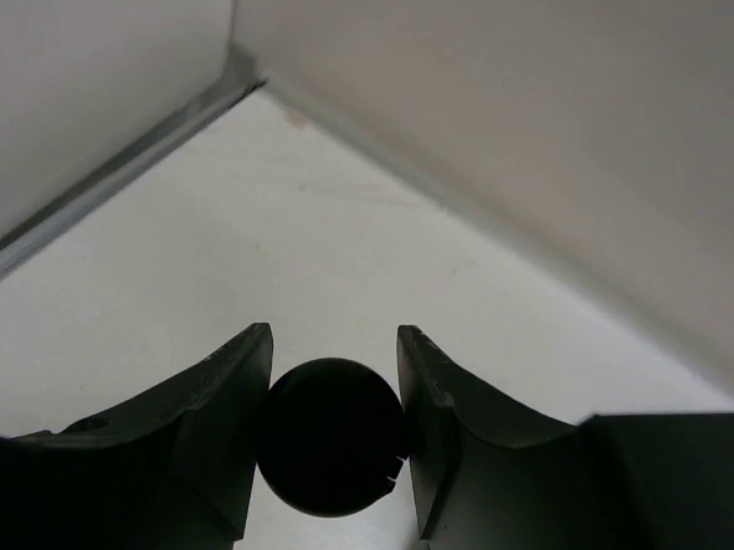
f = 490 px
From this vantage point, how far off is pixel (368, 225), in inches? 19.3 in.
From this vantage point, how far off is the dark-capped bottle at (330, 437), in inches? 4.7 in.
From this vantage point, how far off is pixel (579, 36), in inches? 15.4 in.
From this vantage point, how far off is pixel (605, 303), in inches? 21.6 in.
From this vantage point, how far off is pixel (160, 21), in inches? 17.5 in.
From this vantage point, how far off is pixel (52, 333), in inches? 13.4 in.
